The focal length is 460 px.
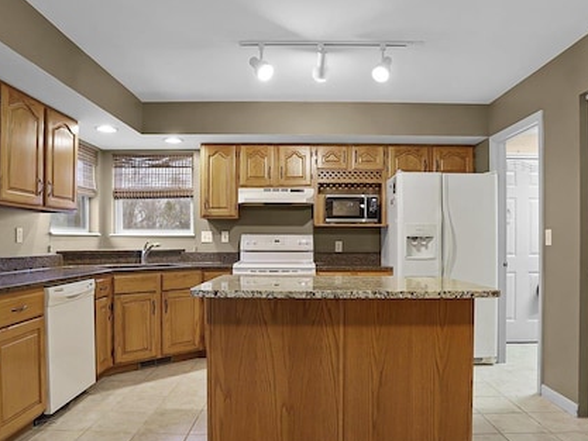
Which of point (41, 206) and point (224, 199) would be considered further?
point (224, 199)

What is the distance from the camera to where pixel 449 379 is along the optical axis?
2347 mm

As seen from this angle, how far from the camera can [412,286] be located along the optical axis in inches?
92.3

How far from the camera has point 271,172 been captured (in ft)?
15.5

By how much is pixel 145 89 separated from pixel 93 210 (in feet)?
5.27

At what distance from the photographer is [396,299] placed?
2.33m

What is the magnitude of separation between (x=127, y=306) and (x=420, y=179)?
110 inches

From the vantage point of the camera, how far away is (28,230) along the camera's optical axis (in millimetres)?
3763

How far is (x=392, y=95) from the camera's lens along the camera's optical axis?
423 cm

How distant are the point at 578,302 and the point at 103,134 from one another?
4.15 m

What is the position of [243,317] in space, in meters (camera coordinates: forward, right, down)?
(2.37, -0.26, 0.51)

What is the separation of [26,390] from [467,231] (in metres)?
3.57

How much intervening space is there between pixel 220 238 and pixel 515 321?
337 centimetres

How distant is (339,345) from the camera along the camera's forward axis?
2357mm

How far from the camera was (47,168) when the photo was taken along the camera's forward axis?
11.2 feet

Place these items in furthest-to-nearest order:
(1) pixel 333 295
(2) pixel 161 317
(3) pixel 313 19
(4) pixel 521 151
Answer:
(4) pixel 521 151, (2) pixel 161 317, (3) pixel 313 19, (1) pixel 333 295

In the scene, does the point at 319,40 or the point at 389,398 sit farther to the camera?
the point at 319,40

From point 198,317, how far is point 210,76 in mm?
2174

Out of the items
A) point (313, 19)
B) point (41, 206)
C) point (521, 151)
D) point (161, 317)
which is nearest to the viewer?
point (313, 19)

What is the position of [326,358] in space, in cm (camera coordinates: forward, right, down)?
(236, 17, 72)

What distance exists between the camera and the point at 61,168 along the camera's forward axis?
3631 mm

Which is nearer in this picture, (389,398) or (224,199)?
(389,398)

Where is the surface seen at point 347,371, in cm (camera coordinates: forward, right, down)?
(235, 28, 79)
